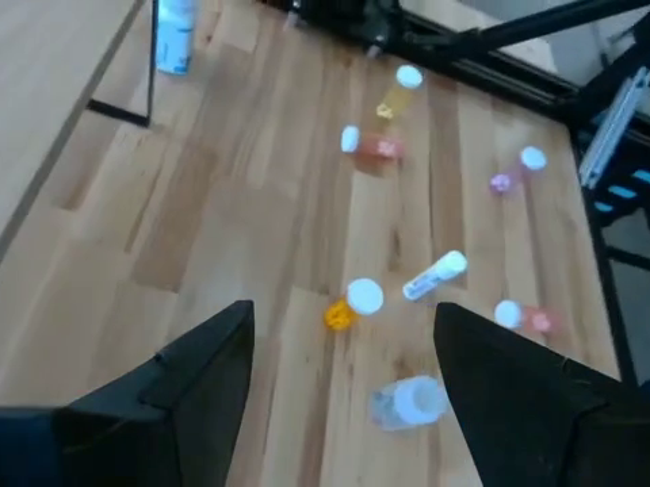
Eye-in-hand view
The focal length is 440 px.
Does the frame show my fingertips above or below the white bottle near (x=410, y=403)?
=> The fingertips appear above the white bottle near (x=410, y=403) in the frame.
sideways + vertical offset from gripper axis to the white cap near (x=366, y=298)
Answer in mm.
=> The in-plane displacement from the gripper axis to the white cap near (x=366, y=298) amounts to 28mm to the right and 90mm down.
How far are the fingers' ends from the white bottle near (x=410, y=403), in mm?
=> Around 219mm to the white bottle near (x=410, y=403).
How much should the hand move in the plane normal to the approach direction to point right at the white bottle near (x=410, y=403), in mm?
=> The in-plane displacement from the gripper axis to the white bottle near (x=410, y=403) amounts to 57mm to the right and 149mm down.
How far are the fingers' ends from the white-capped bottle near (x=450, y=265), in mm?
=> Around 261mm to the white-capped bottle near (x=450, y=265).
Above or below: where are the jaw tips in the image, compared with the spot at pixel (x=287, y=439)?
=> The jaw tips appear above the spot at pixel (x=287, y=439) in the image.
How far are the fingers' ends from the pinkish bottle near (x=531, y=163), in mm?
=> Around 433mm to the pinkish bottle near (x=531, y=163).
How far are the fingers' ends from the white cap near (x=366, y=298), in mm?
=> Around 216mm to the white cap near (x=366, y=298).
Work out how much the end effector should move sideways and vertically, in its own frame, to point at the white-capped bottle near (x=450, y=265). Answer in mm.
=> It's 99mm to the right and 78mm down in the gripper's frame.
